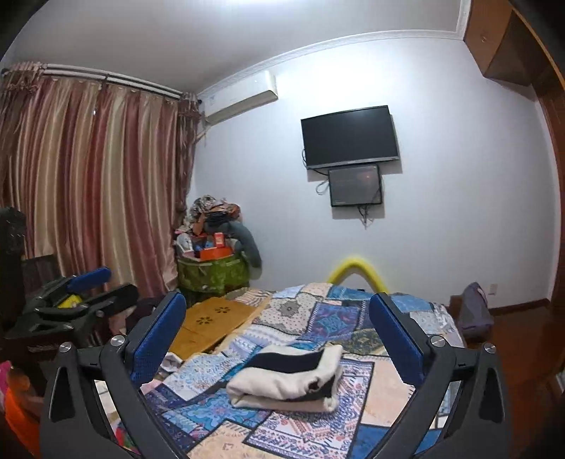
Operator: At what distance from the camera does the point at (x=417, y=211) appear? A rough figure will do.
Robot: 1.4 meters.
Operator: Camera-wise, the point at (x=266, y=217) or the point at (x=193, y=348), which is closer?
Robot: The point at (x=193, y=348).
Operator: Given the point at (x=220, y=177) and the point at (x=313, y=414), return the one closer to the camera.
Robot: The point at (x=313, y=414).
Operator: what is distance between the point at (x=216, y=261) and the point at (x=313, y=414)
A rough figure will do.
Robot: 1.5 meters.
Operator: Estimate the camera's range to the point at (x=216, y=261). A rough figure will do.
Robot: 1.7 meters.
